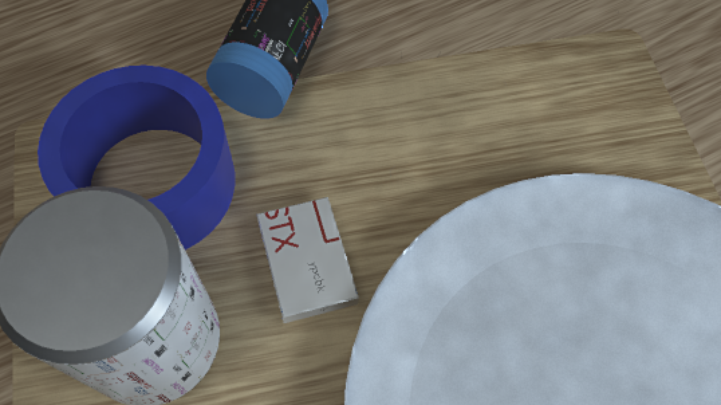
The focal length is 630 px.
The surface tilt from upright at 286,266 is 90 deg.
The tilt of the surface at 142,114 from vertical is 0 deg.
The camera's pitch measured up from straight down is 27 deg.
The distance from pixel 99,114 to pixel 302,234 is 0.136 metres.
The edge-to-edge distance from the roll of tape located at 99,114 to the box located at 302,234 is 0.020 metres.
